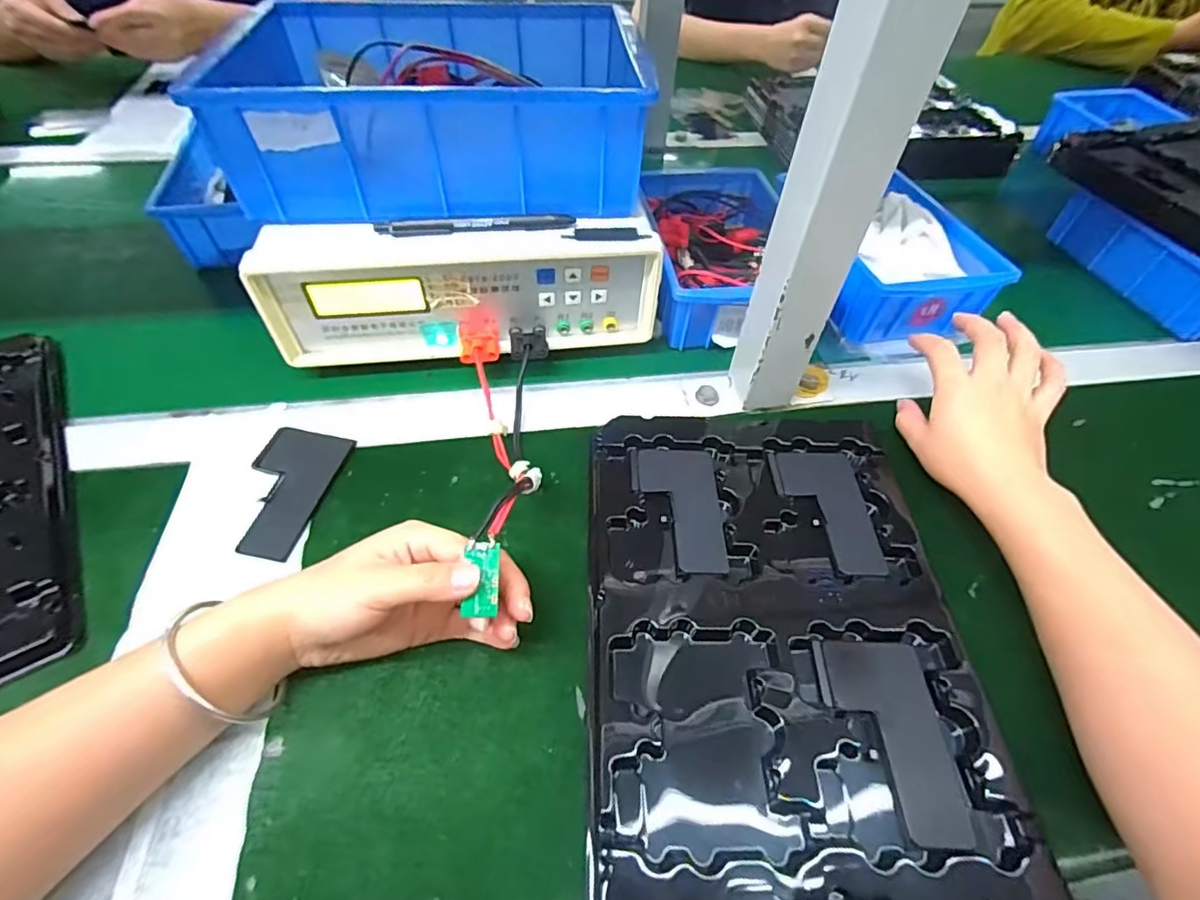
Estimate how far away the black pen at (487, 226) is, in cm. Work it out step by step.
Edges: (374, 230), (576, 221)
Physical size across the view ~ 14.5 cm
Size in pixels = sqrt((576 - 374)**2 + (230 - 221)**2) = 202 px
Focal length ~ 550 px
Depth = focal length * physical size / size in pixels = 550 * 14.5 / 202 = 39.5 cm
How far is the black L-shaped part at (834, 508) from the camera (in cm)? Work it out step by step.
Edges: (807, 452), (853, 577)
Physical size across the view ~ 9.1 cm
Size in pixels = sqrt((853 - 807)**2 + (577 - 452)**2) = 133 px
Depth = focal length * physical size / size in pixels = 550 * 9.1 / 133 = 37.6 cm
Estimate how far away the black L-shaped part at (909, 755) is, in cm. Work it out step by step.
Edges: (857, 641), (934, 850)
Physical size across the view ~ 11.8 cm
Size in pixels = sqrt((934 - 857)**2 + (850 - 641)**2) = 223 px
Depth = focal length * physical size / size in pixels = 550 * 11.8 / 223 = 29.1 cm
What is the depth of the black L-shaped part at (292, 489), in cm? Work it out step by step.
Edges: (317, 433), (243, 555)
Physical size across the view ~ 9.7 cm
Size in pixels = sqrt((317 - 243)**2 + (555 - 433)**2) = 143 px
Depth = focal length * physical size / size in pixels = 550 * 9.7 / 143 = 37.3 cm
